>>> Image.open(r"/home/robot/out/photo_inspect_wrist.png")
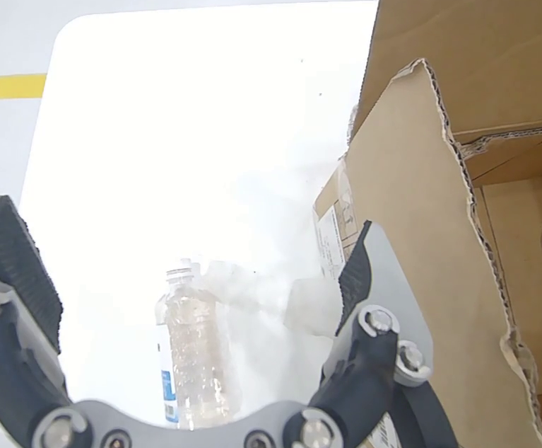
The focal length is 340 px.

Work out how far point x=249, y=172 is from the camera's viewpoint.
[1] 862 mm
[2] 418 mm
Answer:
2
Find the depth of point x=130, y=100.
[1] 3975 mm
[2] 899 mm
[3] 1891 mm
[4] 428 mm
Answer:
4
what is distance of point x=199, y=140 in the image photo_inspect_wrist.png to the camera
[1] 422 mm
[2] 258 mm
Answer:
1
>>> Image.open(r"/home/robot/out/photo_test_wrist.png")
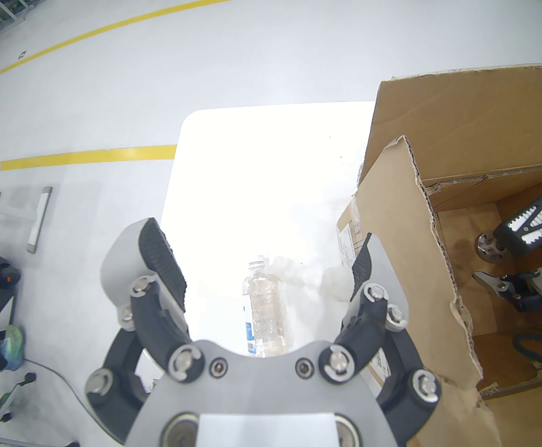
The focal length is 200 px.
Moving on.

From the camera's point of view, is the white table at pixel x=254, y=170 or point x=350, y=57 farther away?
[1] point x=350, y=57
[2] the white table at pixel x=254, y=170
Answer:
1
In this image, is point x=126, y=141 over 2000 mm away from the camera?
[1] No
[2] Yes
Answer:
1
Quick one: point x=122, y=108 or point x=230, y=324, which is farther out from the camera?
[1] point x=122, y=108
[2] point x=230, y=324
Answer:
1
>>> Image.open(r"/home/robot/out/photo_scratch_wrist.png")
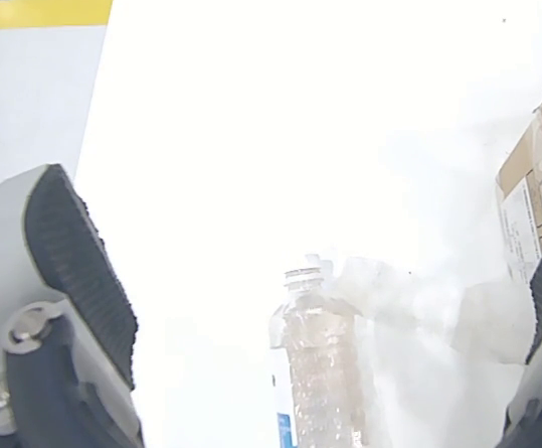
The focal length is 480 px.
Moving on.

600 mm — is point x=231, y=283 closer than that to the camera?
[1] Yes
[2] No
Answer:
1
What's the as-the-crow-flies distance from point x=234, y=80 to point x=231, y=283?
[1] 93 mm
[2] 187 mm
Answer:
2
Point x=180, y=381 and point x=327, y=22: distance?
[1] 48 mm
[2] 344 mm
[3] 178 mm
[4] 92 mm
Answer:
2
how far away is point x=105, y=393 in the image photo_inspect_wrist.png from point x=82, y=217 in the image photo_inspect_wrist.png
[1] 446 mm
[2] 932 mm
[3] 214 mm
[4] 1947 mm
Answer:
3
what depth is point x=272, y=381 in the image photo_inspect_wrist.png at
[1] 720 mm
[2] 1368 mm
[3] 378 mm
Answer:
3
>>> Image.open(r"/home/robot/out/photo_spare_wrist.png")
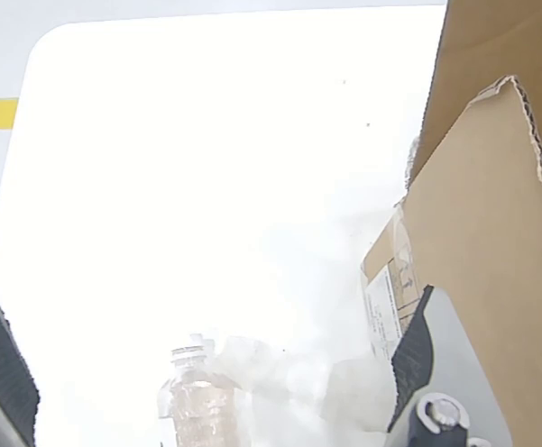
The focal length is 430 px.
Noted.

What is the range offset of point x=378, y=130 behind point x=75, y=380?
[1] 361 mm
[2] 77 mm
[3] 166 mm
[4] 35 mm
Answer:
2
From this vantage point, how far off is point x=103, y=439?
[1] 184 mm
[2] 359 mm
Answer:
2
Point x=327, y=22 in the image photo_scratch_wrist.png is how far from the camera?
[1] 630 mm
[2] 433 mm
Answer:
2
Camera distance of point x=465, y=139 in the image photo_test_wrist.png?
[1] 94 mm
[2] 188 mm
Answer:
2
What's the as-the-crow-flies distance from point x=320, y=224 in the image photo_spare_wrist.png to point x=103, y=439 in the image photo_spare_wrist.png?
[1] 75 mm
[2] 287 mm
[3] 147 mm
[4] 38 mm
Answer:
2
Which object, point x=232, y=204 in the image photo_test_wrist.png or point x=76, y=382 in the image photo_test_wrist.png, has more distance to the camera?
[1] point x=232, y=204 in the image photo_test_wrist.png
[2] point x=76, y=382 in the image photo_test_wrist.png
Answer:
2
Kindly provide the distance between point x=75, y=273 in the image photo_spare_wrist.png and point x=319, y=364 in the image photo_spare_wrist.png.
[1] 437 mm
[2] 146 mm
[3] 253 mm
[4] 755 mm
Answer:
3
